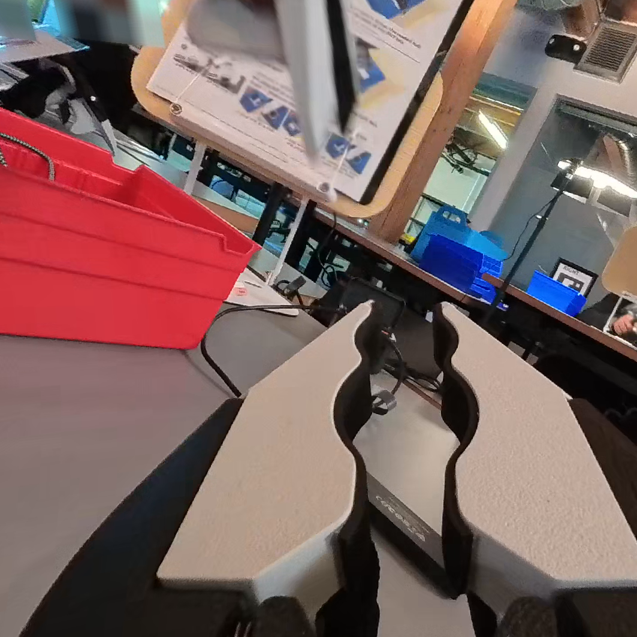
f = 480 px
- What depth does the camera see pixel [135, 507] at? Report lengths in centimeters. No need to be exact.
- 8cm
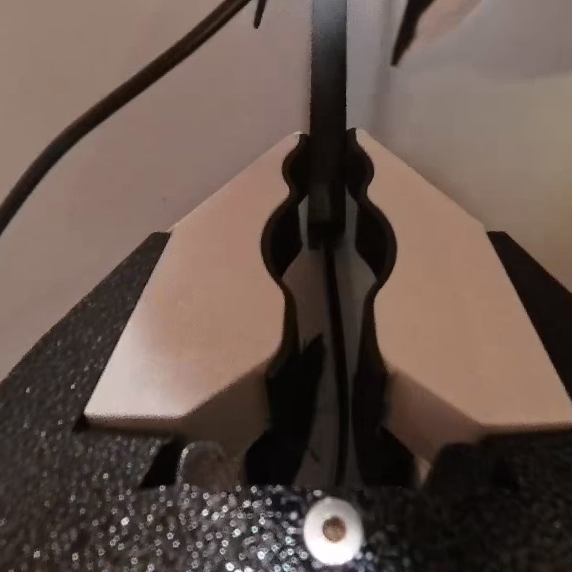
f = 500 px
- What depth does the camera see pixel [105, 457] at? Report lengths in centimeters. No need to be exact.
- 7cm
